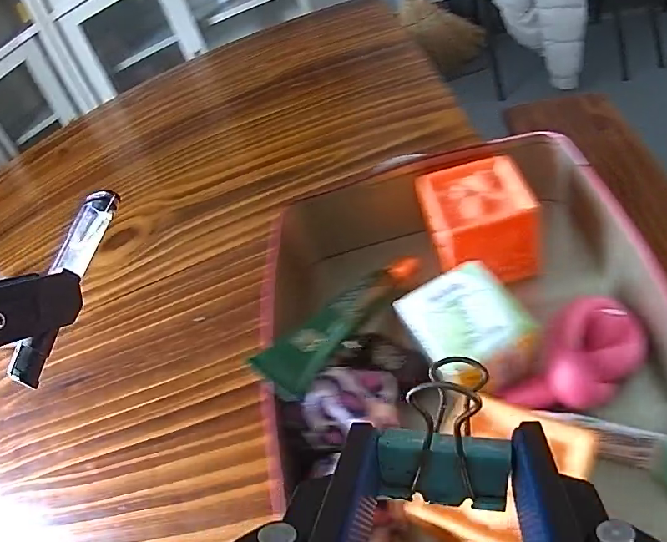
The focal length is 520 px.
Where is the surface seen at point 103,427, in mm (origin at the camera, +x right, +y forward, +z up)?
(-164, 321, -102)

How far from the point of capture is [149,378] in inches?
13.23

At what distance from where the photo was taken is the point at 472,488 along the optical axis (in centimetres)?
10.7

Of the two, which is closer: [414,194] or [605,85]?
[414,194]

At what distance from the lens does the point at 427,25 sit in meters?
1.817

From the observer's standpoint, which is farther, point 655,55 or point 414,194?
point 655,55

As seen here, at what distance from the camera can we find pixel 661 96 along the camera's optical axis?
4.958 feet

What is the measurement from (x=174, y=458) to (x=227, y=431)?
0.130ft

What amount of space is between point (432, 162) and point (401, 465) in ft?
0.716

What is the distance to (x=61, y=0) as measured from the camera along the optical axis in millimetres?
1364

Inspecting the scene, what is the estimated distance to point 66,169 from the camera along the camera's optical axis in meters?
0.671

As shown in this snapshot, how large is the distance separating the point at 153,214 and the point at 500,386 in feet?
1.227

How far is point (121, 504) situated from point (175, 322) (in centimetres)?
13.6

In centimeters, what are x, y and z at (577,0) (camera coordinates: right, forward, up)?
(75.9, 140.7, 93.0)

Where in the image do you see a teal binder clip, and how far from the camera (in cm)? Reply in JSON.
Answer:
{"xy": [446, 471], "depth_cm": 10.8}

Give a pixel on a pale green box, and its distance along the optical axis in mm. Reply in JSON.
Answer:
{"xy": [467, 321], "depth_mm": 225}

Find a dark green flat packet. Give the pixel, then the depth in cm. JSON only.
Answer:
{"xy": [320, 337], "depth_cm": 24.3}

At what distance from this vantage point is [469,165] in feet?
0.927

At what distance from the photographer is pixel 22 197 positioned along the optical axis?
68.3 cm

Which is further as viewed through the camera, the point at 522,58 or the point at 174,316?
the point at 522,58
